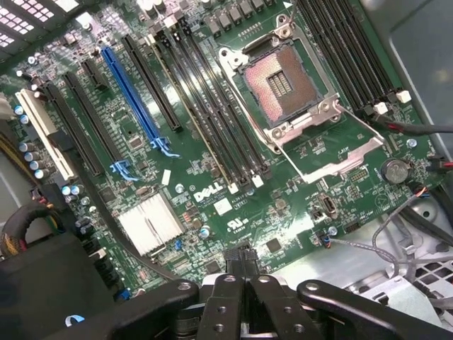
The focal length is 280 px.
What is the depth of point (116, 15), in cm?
24.1
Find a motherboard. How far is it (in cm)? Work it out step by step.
Position in the image: (216, 117)
Edge pixels: (70, 205), (377, 36)
Apparent size = √((377 - 70)² + (205 - 36)²) = 350 px
Actual size ≈ 30.8 cm
Distance from the camera = focal length · actual size / apparent size = 280 · 30.8 / 350 = 24.6 cm
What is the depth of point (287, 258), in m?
0.251
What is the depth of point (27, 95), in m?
0.236
